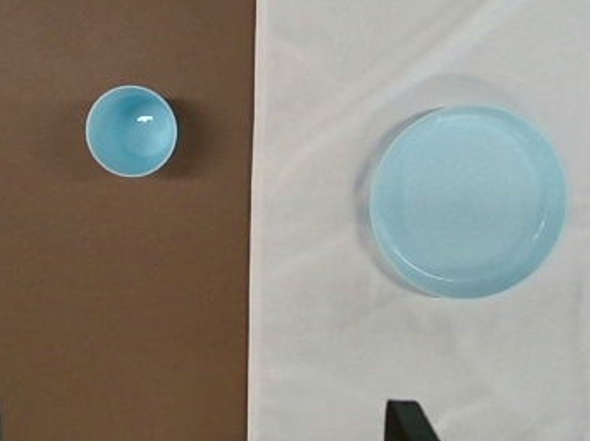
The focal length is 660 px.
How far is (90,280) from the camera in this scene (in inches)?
24.84

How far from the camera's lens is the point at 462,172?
0.638m

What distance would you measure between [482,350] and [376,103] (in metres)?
0.267

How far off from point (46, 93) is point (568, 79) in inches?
19.55

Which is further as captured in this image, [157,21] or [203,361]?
[203,361]

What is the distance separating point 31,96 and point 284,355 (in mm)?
353

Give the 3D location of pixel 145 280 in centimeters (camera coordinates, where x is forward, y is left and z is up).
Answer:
(63.5, 14.7, -5.9)

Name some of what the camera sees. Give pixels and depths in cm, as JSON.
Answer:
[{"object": "plate", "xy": [466, 202], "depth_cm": 64.3}, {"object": "cup", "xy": [130, 130], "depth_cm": 61.0}]

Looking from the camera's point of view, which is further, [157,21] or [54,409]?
[54,409]

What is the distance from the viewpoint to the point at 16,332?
633mm

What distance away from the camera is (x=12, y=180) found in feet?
2.001

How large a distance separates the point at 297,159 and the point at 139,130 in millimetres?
154

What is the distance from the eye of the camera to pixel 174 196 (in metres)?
0.625

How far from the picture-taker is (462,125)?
24.90 inches

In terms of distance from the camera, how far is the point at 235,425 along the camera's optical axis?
0.665 metres

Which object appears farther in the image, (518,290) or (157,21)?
(518,290)

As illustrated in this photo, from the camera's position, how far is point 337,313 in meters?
0.655

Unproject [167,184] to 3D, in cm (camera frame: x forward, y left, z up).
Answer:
(62.3, 12.3, 3.5)
